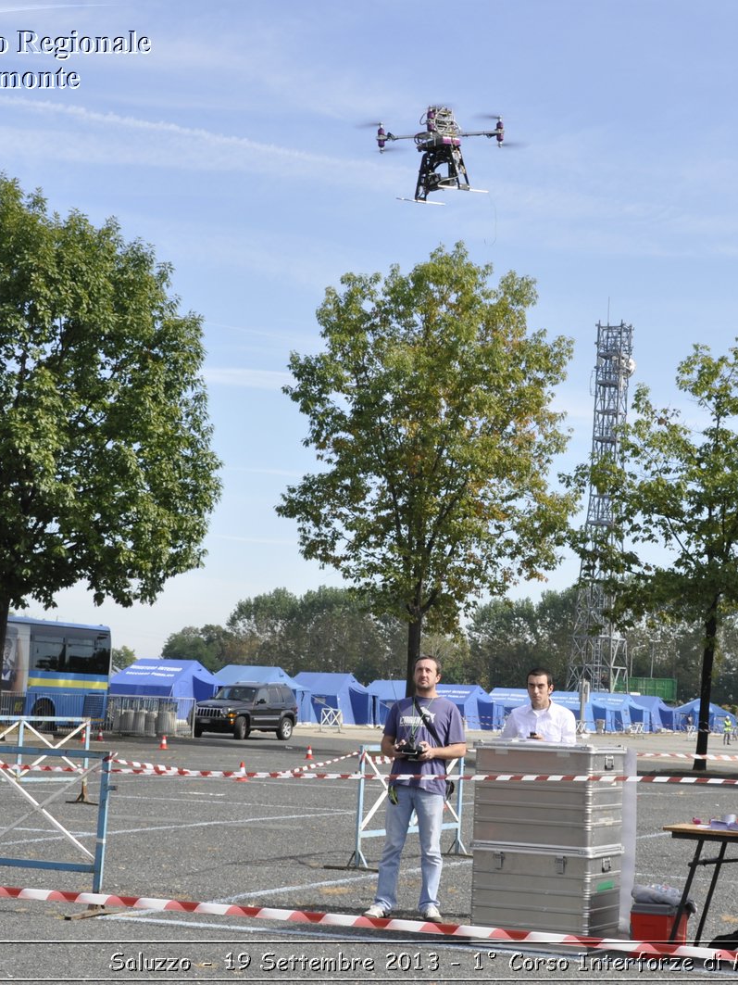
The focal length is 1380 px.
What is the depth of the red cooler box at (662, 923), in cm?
892.2
